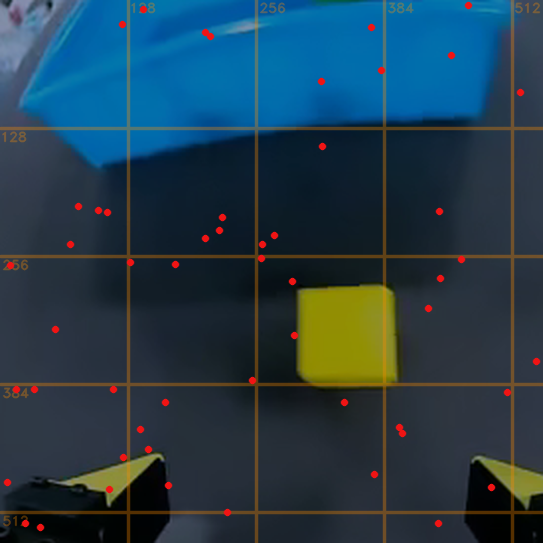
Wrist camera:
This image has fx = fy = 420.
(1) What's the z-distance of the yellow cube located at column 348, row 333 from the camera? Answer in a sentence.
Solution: Relative to the camera, the yellow cube located at column 348, row 333 sits at a depth of 13.6 cm.
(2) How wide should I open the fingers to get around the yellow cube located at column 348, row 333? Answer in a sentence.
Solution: The yellow cube located at column 348, row 333 has a width of 3.3 cm.
